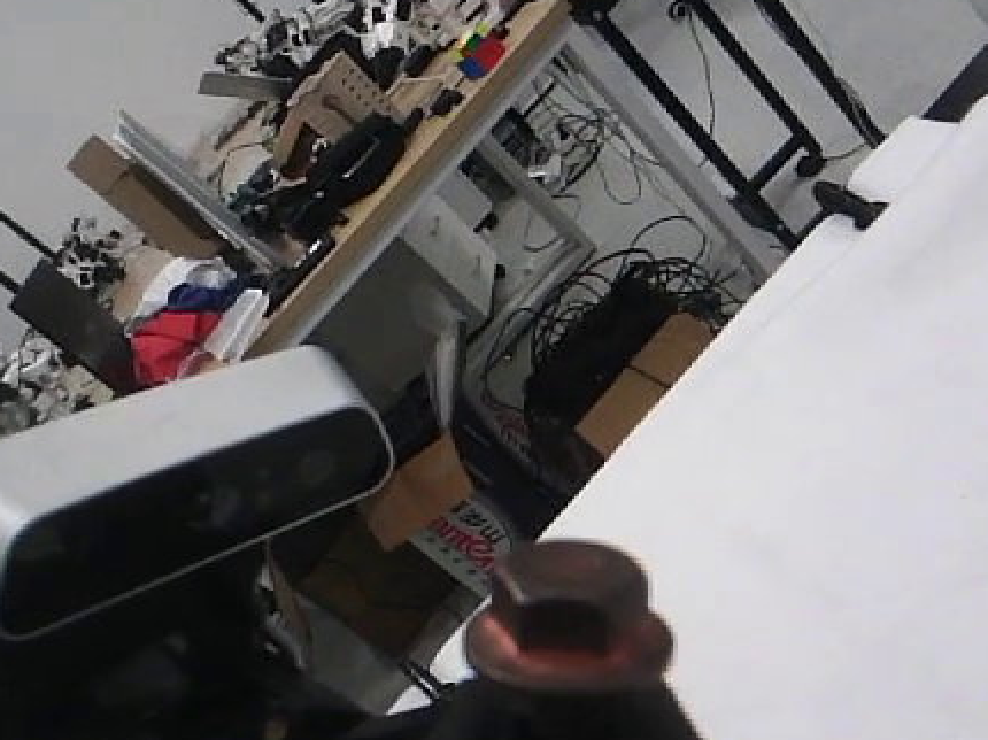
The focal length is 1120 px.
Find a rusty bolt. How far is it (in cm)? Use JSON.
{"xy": [570, 623], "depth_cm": 11.0}
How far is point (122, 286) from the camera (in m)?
3.403
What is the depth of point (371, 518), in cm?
204.7
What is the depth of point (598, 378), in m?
2.067
